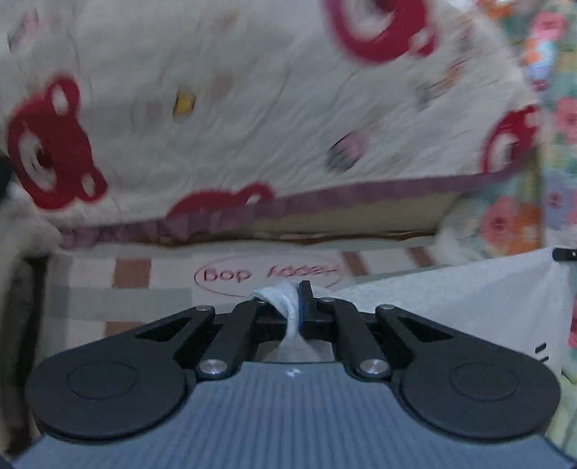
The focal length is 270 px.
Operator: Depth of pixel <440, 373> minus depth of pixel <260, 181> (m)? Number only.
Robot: -0.41
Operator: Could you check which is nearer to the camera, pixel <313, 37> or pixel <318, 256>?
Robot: pixel <313, 37>
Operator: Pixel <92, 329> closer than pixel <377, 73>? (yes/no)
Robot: yes
